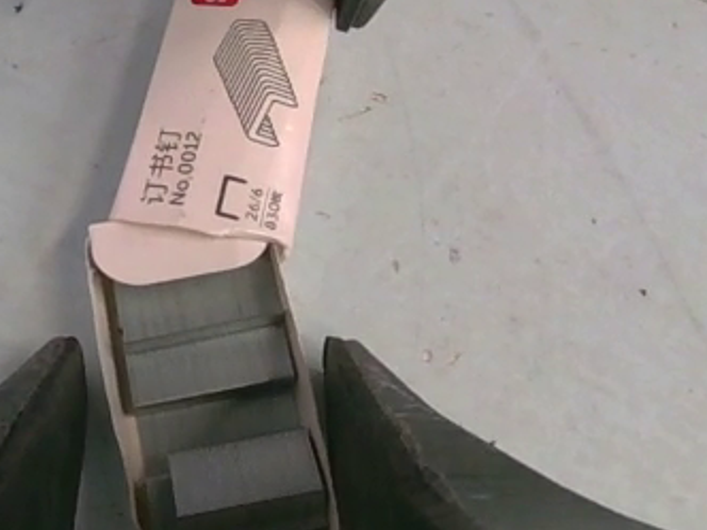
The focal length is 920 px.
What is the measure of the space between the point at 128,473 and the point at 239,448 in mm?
18

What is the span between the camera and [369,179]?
0.559 ft

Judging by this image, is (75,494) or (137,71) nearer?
(75,494)

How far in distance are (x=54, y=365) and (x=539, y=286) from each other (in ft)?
0.283

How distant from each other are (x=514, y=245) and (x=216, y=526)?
0.074 m

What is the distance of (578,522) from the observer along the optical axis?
8.0 cm

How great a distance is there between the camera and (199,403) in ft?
0.464

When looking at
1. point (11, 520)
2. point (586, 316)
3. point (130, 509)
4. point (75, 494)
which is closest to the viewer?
point (11, 520)

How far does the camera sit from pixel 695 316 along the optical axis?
17.0 centimetres

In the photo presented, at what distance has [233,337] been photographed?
0.144 metres

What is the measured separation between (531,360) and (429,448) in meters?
0.067

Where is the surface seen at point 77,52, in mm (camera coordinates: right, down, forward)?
(-53, -41, 171)

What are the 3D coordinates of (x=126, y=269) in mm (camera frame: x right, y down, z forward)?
(-36, 1, 142)

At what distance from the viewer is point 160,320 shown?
0.472 ft

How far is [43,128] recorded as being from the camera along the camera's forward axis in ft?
0.538

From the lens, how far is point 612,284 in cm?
17.0

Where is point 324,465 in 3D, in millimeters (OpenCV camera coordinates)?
(-5, 30, 138)

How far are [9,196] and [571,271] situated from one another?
101mm

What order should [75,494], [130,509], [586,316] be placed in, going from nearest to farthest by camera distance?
[75,494], [130,509], [586,316]

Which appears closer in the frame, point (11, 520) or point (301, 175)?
point (11, 520)

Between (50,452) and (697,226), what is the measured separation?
12.5cm

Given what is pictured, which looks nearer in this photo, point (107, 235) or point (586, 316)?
point (107, 235)

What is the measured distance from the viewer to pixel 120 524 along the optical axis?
0.142 meters
